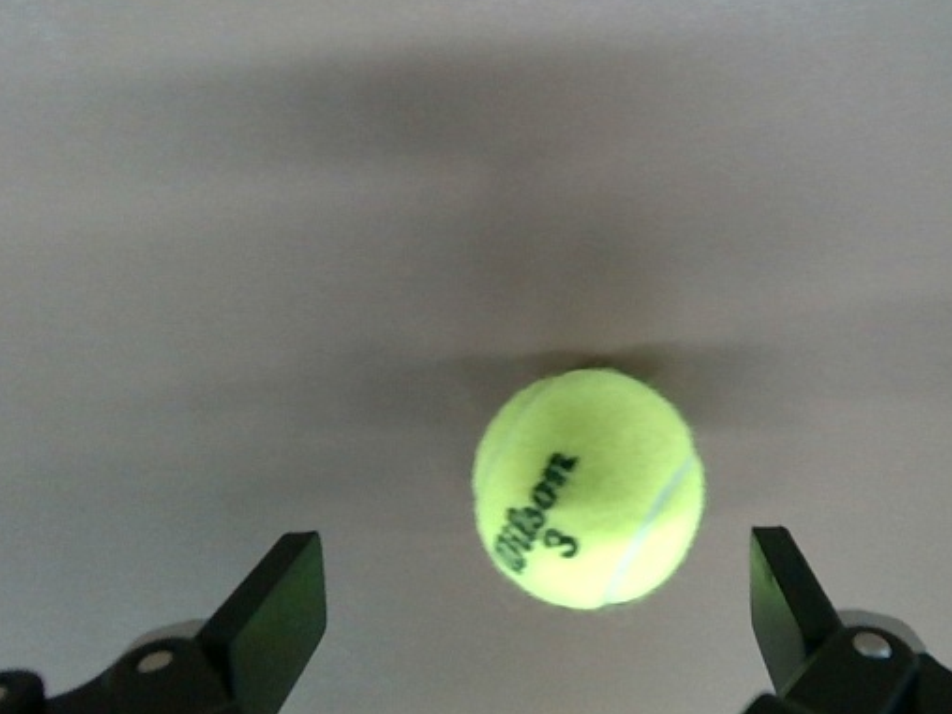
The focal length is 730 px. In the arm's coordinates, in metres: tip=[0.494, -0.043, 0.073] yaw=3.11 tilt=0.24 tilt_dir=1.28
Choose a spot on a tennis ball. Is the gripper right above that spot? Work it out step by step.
Tennis ball: pixel (587, 471)
Spot straight below the gripper: (548, 473)
Gap right in the picture ≈ 0.010 m
Gap up in the picture ≈ 0.000 m
Picture right, in the arm's axes = (cos(yaw), sin(yaw)) = (cos(3.11), sin(3.11)) = (-1.000, 0.032)
Picture up, in the arm's axes = (-sin(yaw), cos(yaw)) = (-0.032, -1.000)
Move = gap right × picture right + gap up × picture up = 0.010 × (-1.000, 0.032) + 0.000 × (-0.032, -1.000) = (-0.010, 0.000) m
Target = tip + move = (0.494, -0.043) + (-0.010, 0.000) = (0.484, -0.043) m
Distance to move = √((-0.010)² + 0.000²) = 0.010 m
Lined up (within 0.02 m)? 0.010 < 0.02, so yes
